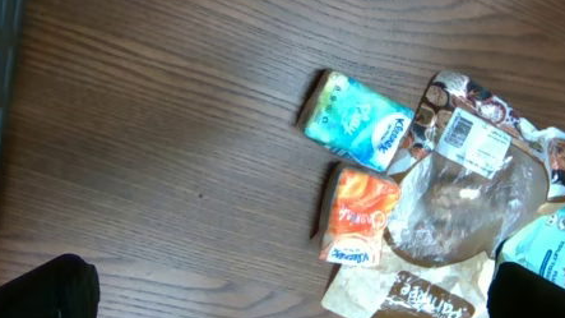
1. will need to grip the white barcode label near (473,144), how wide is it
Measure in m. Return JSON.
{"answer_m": 0.05}
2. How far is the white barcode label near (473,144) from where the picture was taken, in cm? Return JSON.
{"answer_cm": 33}
